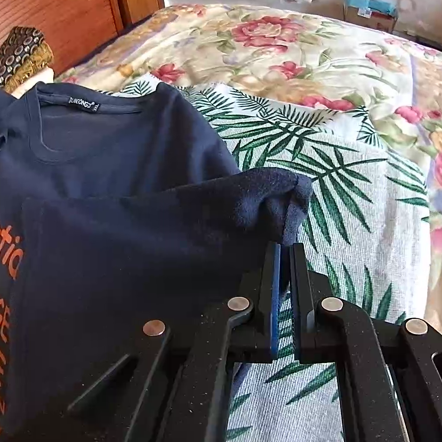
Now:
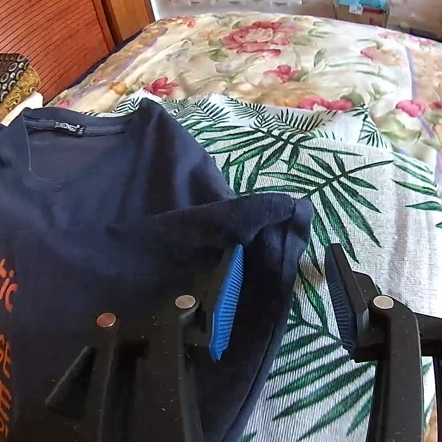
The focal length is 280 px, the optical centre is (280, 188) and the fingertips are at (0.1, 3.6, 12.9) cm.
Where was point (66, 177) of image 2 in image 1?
[78, 152]
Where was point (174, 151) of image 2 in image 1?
[190, 133]
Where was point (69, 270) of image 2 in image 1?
[79, 238]
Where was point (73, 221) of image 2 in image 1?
[87, 192]
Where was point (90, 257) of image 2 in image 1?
[102, 227]
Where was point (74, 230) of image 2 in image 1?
[88, 201]
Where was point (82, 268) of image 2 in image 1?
[94, 237]
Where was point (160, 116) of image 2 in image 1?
[177, 99]
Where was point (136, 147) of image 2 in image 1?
[153, 127]
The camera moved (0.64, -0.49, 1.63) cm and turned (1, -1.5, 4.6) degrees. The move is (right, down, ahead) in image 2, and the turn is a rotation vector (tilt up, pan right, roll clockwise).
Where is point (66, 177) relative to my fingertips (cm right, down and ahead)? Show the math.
In image 1: (78, 152)
Lens distortion: too large to triangulate
Depth ≈ 18.5 cm
Right of the camera ≈ -18.1 cm
Down from the camera ≈ -0.9 cm
From the fingertips = (right, down, depth) - fingertips = (-18.1, -0.9, 18.5) - (0.1, 3.6, 12.9) = (-18.2, -4.5, 5.6) cm
Between the fingers? no
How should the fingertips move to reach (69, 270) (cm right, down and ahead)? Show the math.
In image 1: (79, 238)
Lens distortion: too large to triangulate
Depth ≈ 14.2 cm
Right of the camera ≈ -14.2 cm
Down from the camera ≈ 5.5 cm
From the fingertips = (right, down, depth) - fingertips = (-14.2, 5.5, 14.2) - (0.1, 3.6, 12.9) = (-14.3, 1.9, 1.3) cm
Between the fingers? no
